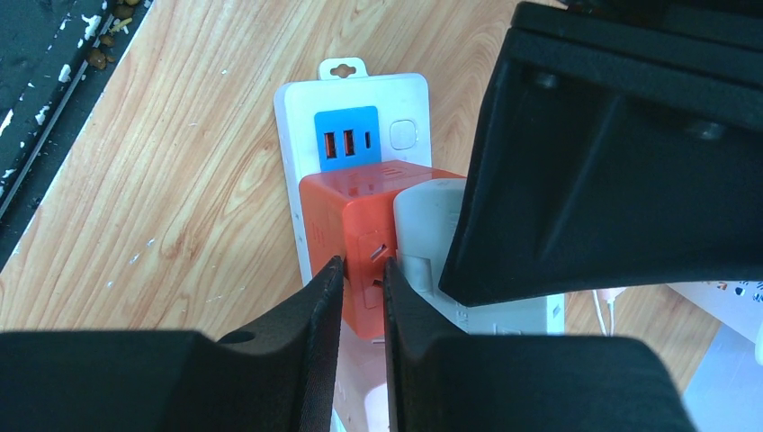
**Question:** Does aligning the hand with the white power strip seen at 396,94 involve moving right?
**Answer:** yep

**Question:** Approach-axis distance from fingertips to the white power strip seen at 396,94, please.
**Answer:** 8.9 cm

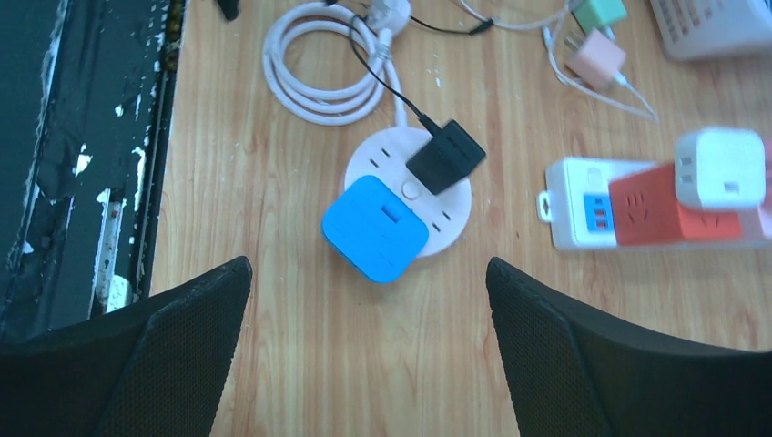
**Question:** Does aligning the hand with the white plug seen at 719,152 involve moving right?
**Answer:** yep

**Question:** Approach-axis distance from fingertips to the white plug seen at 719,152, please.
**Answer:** 13.0 cm

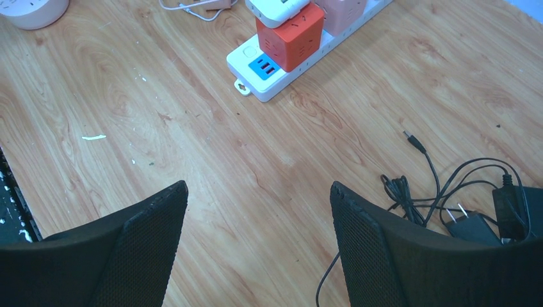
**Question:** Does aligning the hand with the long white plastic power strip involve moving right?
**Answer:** nope

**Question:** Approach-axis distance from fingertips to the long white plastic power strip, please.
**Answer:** 21.6 cm

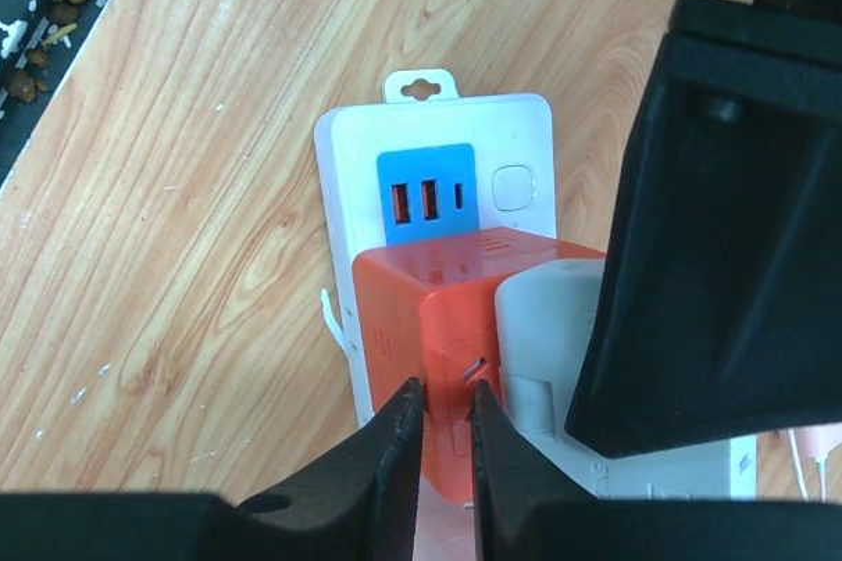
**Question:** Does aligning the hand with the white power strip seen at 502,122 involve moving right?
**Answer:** yep

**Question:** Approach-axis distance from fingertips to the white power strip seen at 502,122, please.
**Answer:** 9.1 cm

